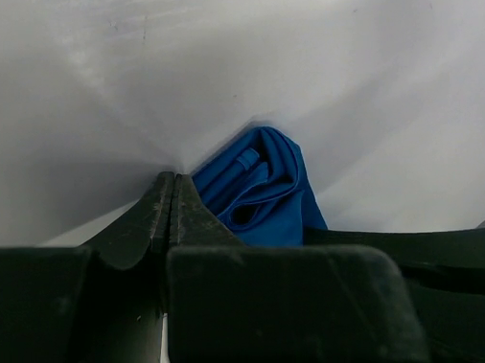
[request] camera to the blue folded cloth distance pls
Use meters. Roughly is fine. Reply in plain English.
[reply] Estimated at 0.16 metres.
